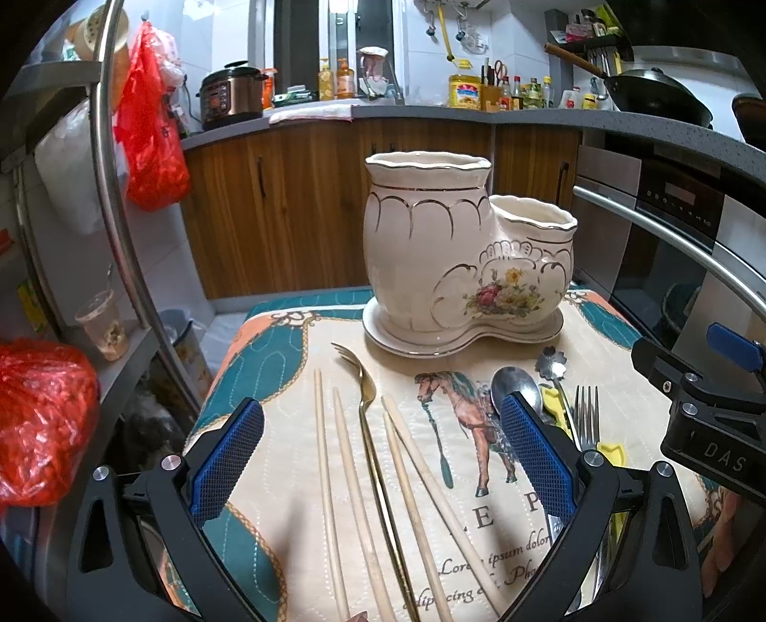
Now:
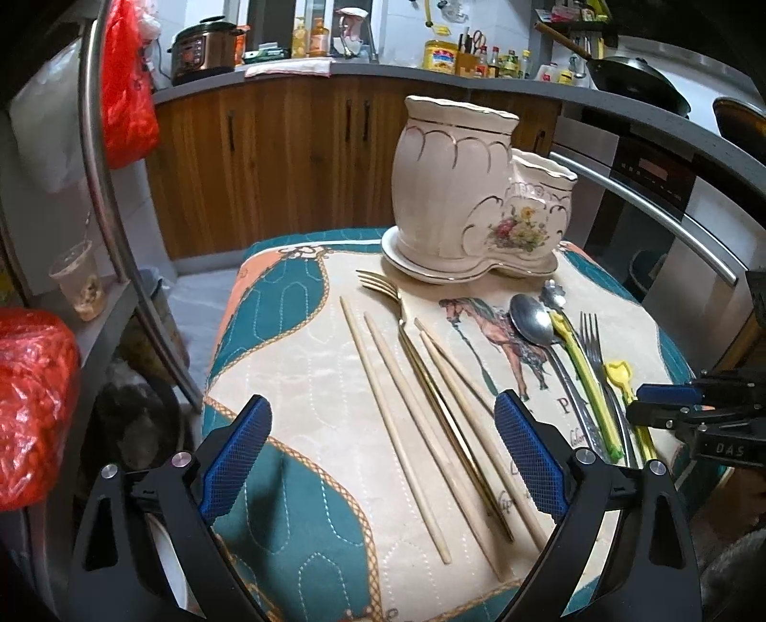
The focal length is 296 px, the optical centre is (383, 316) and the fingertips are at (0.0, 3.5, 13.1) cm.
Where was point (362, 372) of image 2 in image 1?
[316, 450]
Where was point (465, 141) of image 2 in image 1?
[422, 205]
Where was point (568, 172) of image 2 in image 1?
[566, 219]
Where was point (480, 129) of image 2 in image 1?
[440, 188]
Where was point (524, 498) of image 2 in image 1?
[444, 600]
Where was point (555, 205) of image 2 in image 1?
[547, 262]
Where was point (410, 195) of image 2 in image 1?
[377, 266]
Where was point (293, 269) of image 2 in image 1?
[278, 337]
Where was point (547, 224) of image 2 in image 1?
[540, 285]
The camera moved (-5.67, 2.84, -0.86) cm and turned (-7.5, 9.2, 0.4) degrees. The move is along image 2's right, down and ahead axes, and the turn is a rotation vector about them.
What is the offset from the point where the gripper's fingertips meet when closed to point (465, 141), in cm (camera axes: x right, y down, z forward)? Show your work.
Match in image 1: (422, 205)
Lens distortion: too large to triangulate
Depth ≈ 16.1 cm
Right of the camera ≈ 5.3 cm
Down from the camera ≈ -11.3 cm
Offset = (right, down, depth) - fingertips = (5.3, -11.3, 16.1) - (0.0, 3.5, 13.1) = (5.3, -14.8, 3.0) cm
Between the fingers? no
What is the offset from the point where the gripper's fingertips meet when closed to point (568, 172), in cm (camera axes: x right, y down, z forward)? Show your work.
Match in image 1: (566, 219)
Lens distortion: too large to triangulate
Depth ≈ 21.4 cm
Right of the camera ≈ 17.4 cm
Down from the camera ≈ -13.6 cm
Offset = (right, down, depth) - fingertips = (17.4, -13.6, 21.4) - (0.0, 3.5, 13.1) = (17.4, -17.1, 8.3) cm
Between the fingers? no
